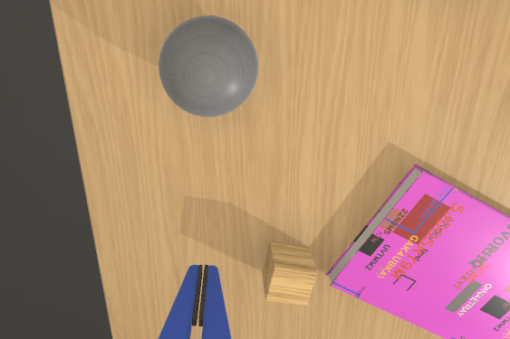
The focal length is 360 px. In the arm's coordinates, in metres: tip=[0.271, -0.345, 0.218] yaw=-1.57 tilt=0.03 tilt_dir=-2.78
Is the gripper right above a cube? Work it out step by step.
Cube: pixel (288, 273)
Spot straight below the gripper: (213, 159)
Offset right in the image ≈ 0.065 m
Offset up in the image ≈ -0.086 m
Image right, in the arm's axes = (cos(yaw), sin(yaw)) = (cos(-1.57), sin(-1.57)) = (0.001, -1.000)
Image up, in the arm's axes = (-sin(yaw), cos(yaw)) = (1.000, 0.001)
Move = offset right · image right + offset up · image up = 0.065 · (0.001, -1.000) + (-0.086) · (1.000, 0.001) = (-0.086, -0.065) m
Target = tip + move = (0.271, -0.345) + (-0.086, -0.065) = (0.185, -0.410) m
Distance to move = √((-0.086)² + (-0.065)²) = 0.108 m
Lined up (within 0.02 m)? 0.108 ≥ 0.02, so no
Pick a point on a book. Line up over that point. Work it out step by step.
Book: pixel (436, 263)
Spot straight below the gripper: (213, 159)
Offset right in the image ≈ 0.200 m
Offset up in the image ≈ -0.090 m
Image right, in the arm's axes = (cos(yaw), sin(yaw)) = (cos(-1.57), sin(-1.57)) = (0.001, -1.000)
Image up, in the arm's axes = (-sin(yaw), cos(yaw)) = (1.000, 0.001)
Move = offset right · image right + offset up · image up = 0.200 · (0.001, -1.000) + (-0.090) · (1.000, 0.001) = (-0.090, -0.200) m
Target = tip + move = (0.271, -0.345) + (-0.090, -0.200) = (0.181, -0.545) m
Distance to move = √((-0.090)² + (-0.200)²) = 0.219 m
Already lined up (within 0.02 m)? 0.219 ≥ 0.02, so no
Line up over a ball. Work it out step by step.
Ball: pixel (208, 66)
Spot straight below the gripper: (213, 159)
Offset right in the image ≈ -0.001 m
Offset up in the image ≈ 0.087 m
Image right, in the arm's axes = (cos(yaw), sin(yaw)) = (cos(-1.57), sin(-1.57)) = (0.001, -1.000)
Image up, in the arm's axes = (-sin(yaw), cos(yaw)) = (1.000, 0.001)
Move = offset right · image right + offset up · image up = -0.001 · (0.001, -1.000) + 0.087 · (1.000, 0.001) = (0.087, 0.001) m
Target = tip + move = (0.271, -0.345) + (0.087, 0.001) = (0.358, -0.344) m
Distance to move = √(0.087² + 0.001²) = 0.087 m
Already lined up (within 0.02 m)? 0.087 ≥ 0.02, so no
